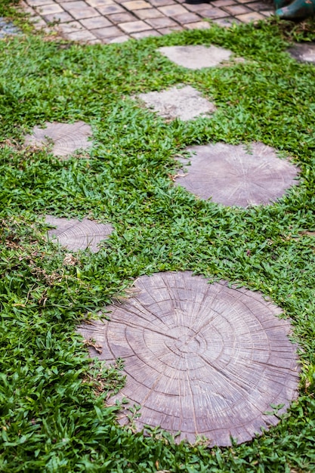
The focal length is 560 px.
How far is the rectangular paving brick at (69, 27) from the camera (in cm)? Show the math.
Endpoints: (59, 29), (81, 25)
Real size ≈ 24.7 cm
Size in pixels = √((81 - 59)² + (29 - 25)²) = 22 px
Depth = focal length · real size / size in pixels = 560 · 24.7 / 22 = 628.7 cm
